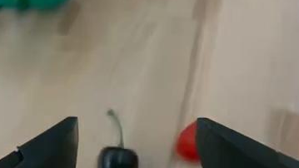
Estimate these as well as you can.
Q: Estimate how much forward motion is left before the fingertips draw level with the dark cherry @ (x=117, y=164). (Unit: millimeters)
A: approx. 37mm
